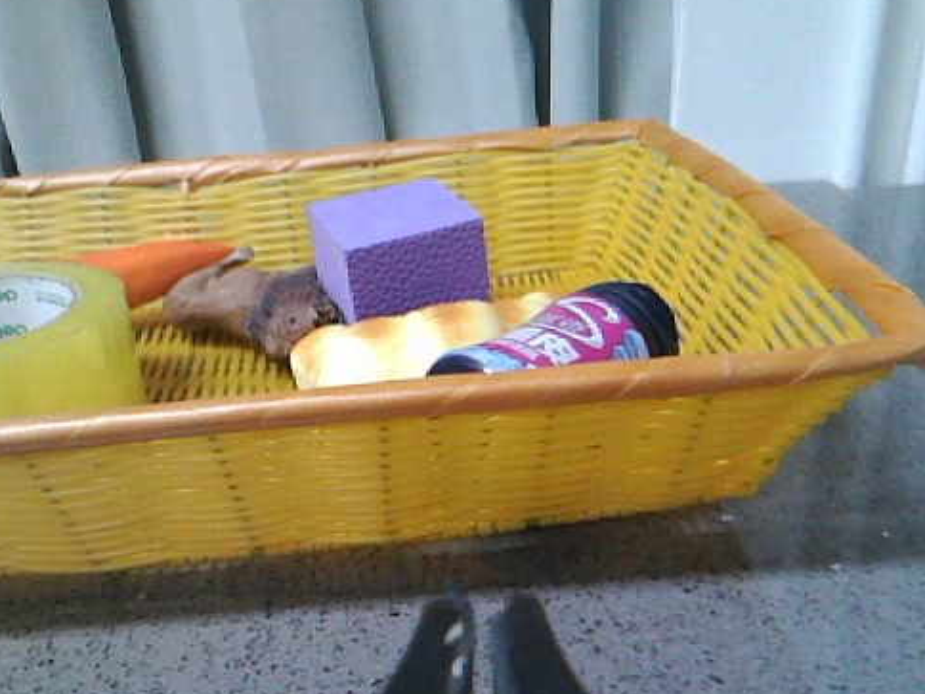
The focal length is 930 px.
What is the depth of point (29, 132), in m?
0.585
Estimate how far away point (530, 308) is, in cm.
34.7
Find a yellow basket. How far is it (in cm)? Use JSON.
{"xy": [236, 467], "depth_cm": 24.1}
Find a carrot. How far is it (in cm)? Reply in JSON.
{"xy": [151, 268], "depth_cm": 42.6}
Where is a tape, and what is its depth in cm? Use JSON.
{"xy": [6, 352], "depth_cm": 30.2}
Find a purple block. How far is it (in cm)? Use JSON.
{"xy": [402, 247], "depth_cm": 36.3}
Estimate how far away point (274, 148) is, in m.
0.605
